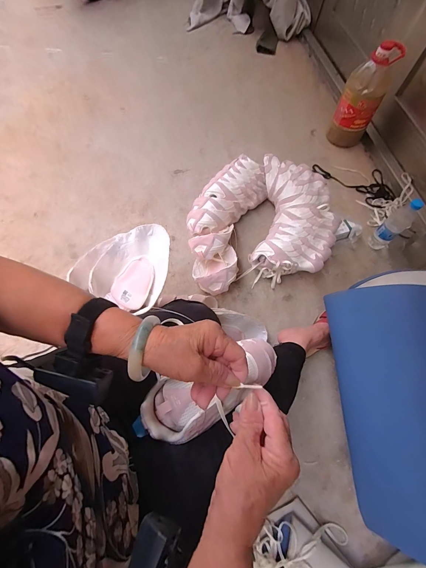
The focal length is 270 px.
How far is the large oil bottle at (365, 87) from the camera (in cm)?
104.6
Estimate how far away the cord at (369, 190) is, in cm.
111.0
